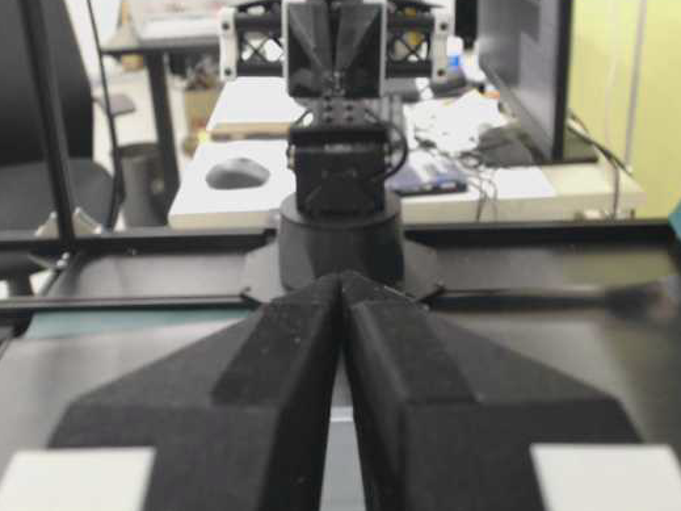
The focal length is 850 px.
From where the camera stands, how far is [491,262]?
86.4 cm

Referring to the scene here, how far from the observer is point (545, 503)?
7.7 cm

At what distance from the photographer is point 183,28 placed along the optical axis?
6.292 feet

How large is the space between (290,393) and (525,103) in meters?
1.134

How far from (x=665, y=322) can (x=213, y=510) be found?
732 mm

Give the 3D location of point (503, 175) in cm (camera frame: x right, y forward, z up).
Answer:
(22.3, 117.6, 11.0)

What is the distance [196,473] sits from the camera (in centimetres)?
7.7

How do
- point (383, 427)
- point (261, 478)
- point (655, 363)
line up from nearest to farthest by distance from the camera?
point (261, 478), point (383, 427), point (655, 363)

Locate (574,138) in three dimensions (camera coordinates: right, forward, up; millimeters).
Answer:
(346, 1271, 173)

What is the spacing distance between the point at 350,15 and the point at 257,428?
0.582 metres

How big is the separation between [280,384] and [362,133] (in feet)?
2.134

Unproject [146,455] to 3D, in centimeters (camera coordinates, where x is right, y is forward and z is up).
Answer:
(-1.8, 7.7, -1.8)

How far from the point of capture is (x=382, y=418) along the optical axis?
0.109 m

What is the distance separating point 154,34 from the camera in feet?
6.294

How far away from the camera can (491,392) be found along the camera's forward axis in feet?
0.291

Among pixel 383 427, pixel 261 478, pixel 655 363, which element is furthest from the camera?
pixel 655 363

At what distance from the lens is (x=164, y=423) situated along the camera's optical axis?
3.13 inches

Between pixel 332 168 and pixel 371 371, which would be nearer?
pixel 371 371

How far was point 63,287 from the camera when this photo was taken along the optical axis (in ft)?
2.808

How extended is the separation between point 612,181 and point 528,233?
0.973 ft

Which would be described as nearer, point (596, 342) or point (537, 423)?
point (537, 423)
